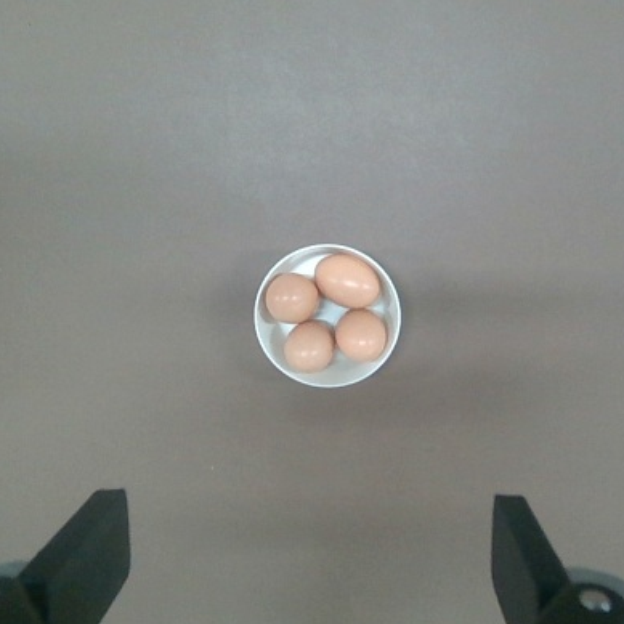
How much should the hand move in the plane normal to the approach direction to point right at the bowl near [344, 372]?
right: 0.3 cm, down: 5.6 cm
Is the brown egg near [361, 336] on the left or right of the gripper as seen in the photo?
right
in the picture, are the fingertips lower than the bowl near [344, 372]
yes
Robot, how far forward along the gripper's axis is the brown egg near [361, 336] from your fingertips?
34.0 cm
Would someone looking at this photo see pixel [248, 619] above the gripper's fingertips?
no
